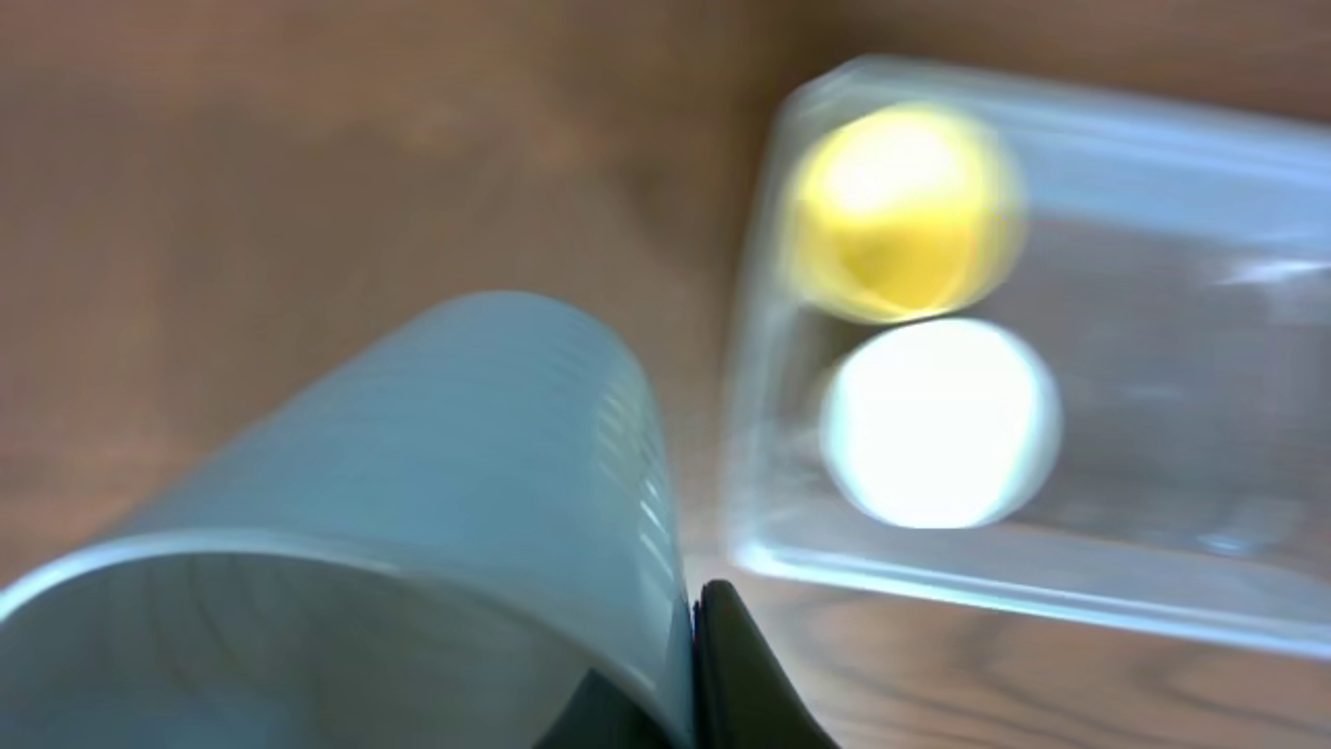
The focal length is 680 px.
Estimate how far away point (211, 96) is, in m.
0.335
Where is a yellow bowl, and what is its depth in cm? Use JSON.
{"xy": [903, 238], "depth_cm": 29.2}
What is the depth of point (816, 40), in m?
0.339
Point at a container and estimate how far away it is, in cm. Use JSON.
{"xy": [1161, 298], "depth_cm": 34.5}
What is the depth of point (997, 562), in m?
0.349
